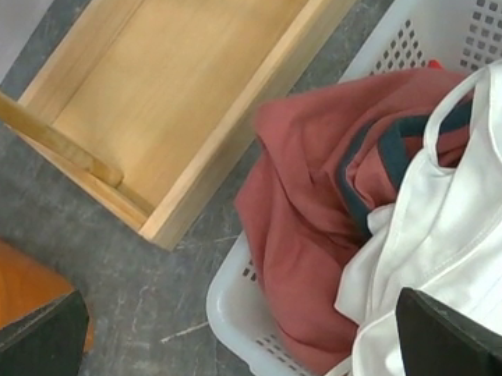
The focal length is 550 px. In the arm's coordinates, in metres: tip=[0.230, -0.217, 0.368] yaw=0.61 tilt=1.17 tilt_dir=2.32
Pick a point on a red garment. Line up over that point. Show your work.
Red garment: at (301, 231)
Going straight down, the gripper lands at: (348, 349)
Error right in the image ≈ -0.035 m
Error up in the image ≈ 0.089 m
Image right, in the arm's axes = (cos(yaw), sin(yaw)) = (cos(0.61), sin(0.61)) = (0.820, 0.573)
Image up, in the arm's axes = (-sin(yaw), cos(yaw)) = (-0.573, 0.820)
Move = error right × image right + error up × image up = -0.035 × (0.820, 0.573) + 0.089 × (-0.573, 0.820) = (-0.080, 0.053) m
Goal = tip + move = (0.230, -0.217) + (-0.080, 0.053) = (0.150, -0.164) m
Distance to move = √((-0.080)² + 0.053²) = 0.096 m
Lined up to begin with (within 0.02 m)? 0.096 ≥ 0.02, so no
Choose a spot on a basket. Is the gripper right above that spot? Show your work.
Basket: at (466, 17)
Going straight down, the gripper lands at: (348, 349)
Error right in the image ≈ 0.101 m
Error up in the image ≈ 0.266 m
Image right, in the arm's axes = (cos(yaw), sin(yaw)) = (cos(0.61), sin(0.61)) = (0.820, 0.573)
Image up, in the arm's axes = (-sin(yaw), cos(yaw)) = (-0.573, 0.820)
Move = error right × image right + error up × image up = 0.101 × (0.820, 0.573) + 0.266 × (-0.573, 0.820) = (-0.070, 0.276) m
Goal = tip + move = (0.230, -0.217) + (-0.070, 0.276) = (0.160, 0.059) m
Distance to move = √((-0.070)² + 0.276²) = 0.285 m
Lined up (within 0.02 m)? 0.285 ≥ 0.02, so no
